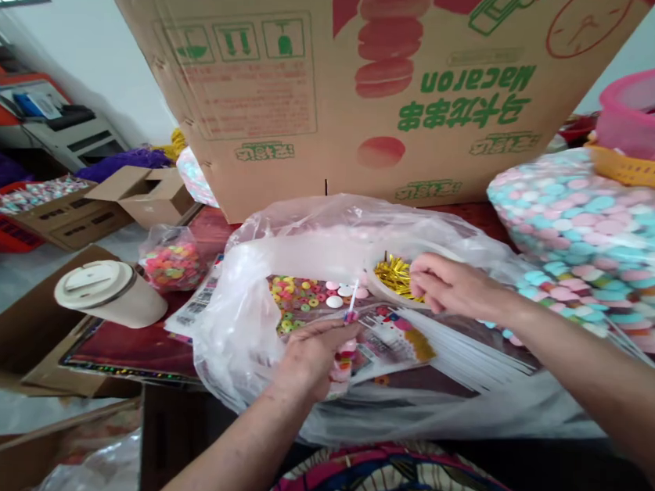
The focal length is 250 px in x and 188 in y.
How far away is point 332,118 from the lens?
41.3 cm

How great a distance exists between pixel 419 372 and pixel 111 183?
1806mm

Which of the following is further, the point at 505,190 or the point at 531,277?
the point at 505,190

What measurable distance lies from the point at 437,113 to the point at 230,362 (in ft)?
1.919

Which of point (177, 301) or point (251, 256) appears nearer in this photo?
point (251, 256)

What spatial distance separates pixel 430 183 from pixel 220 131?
467mm

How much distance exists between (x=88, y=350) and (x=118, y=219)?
1.537 meters

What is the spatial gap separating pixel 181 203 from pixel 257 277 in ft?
4.286

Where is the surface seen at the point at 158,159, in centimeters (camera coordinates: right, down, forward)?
(-127.6, -86.2, 173.7)

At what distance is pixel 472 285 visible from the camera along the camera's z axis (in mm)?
252

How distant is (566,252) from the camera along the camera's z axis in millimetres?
433

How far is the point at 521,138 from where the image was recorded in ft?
1.692

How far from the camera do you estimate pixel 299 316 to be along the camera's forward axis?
40.9 cm

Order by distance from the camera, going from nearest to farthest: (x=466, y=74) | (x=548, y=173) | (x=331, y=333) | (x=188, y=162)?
(x=331, y=333) < (x=466, y=74) < (x=548, y=173) < (x=188, y=162)

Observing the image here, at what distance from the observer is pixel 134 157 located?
1673 mm

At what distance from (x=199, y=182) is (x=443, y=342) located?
2.119 ft

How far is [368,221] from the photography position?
47.9 centimetres

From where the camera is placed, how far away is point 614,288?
378 millimetres

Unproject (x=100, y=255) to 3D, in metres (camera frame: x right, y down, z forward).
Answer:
(-0.793, 0.048, 0.811)

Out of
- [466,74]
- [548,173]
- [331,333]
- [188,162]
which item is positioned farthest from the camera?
[188,162]

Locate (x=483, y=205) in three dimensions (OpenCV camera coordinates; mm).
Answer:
(407, -142, 679)

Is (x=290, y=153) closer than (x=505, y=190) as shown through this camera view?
Yes

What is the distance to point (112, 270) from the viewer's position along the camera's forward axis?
0.311 metres
